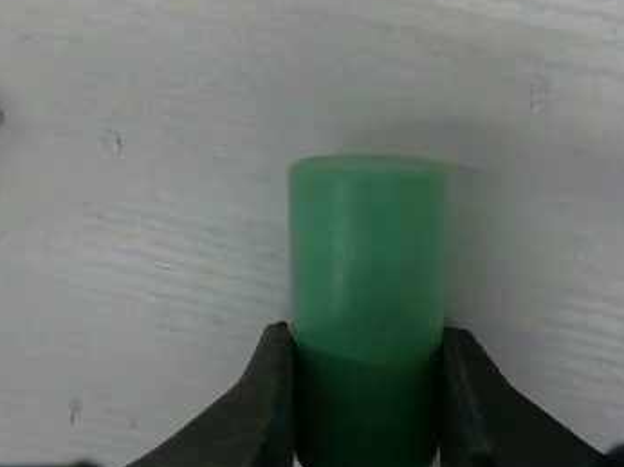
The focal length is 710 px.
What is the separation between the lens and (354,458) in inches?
5.02

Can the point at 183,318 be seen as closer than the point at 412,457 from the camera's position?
No

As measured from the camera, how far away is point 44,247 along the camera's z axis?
0.17 metres

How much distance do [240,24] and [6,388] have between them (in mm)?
102

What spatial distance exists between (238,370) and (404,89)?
7.1 centimetres

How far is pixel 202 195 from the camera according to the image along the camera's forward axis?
0.15m

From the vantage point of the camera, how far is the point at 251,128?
14.8 cm

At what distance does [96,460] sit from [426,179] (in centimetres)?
10.7

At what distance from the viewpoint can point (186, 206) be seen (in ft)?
0.51

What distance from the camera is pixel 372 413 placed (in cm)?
12.6

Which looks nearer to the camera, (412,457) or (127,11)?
(412,457)

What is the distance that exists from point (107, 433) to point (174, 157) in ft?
0.22

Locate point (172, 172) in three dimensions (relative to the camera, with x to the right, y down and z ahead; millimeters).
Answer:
(-29, -13, 154)

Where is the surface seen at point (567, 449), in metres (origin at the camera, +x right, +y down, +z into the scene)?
(0.029, 0.025, 0.079)

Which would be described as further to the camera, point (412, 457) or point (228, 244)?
point (228, 244)

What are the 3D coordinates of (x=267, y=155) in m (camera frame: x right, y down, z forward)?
(-0.009, -0.016, 0.149)

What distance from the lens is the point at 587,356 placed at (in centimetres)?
14.1

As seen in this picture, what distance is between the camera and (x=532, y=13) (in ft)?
0.43

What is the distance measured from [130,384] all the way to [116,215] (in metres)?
0.04

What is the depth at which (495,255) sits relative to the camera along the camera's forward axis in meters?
0.14
